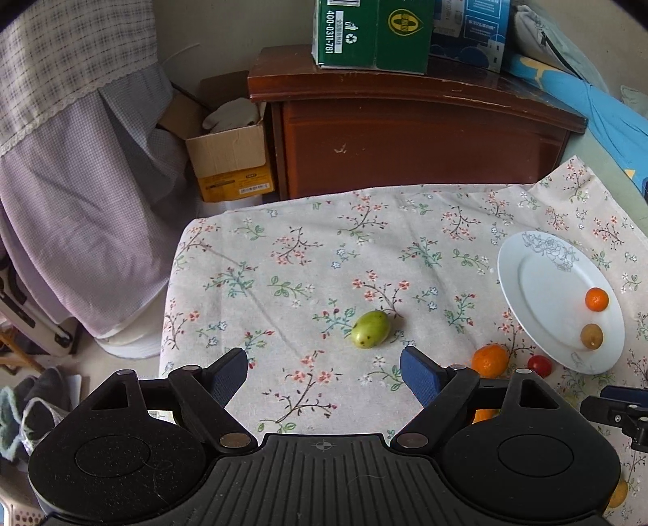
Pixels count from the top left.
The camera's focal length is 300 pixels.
To pick up the green fruit, how wide is it across? Roughly is fine. Reply in plain English.
The width across the green fruit works out to 4 cm.

What's the distance to the green fruit from the camera position? Roughly is fine. Reply in plain English.
The distance from the camera to the green fruit is 23 cm.

I want to know how far the cardboard box is from the camera. Roughly is fine. Reply in plain English.
The depth at the cardboard box is 42 cm.

Tell which is farther away: the brown wooden cabinet or the green carton. Reply in plain English.
Given the brown wooden cabinet and the green carton, the farther one from the lens is the brown wooden cabinet.

what is distance between the brown wooden cabinet at [405, 134] and the green fruit at [371, 329]
Roughly is fine. Reply in plain English.
distance from the brown wooden cabinet to the green fruit is roughly 23 cm

